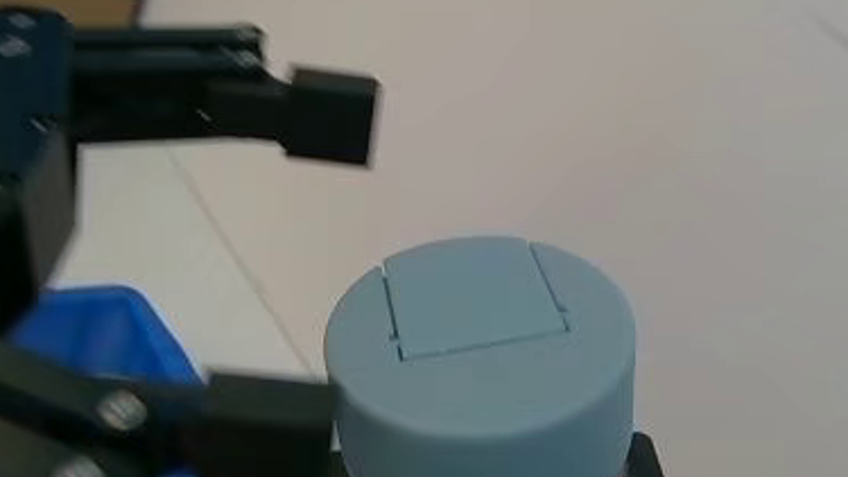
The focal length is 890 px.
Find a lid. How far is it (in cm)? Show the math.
Position in the image: (480, 353)
Edges: (340, 386), (632, 386)
Size in the image = 632 - 340 = 292 px
Physical size ≈ 4.1 cm
Distance = focal length * physical size / size in the image = 890 * 4.1 / 292 = 12.5 cm
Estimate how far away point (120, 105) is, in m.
0.178
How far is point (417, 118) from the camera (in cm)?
51.9
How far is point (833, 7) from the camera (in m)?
0.340
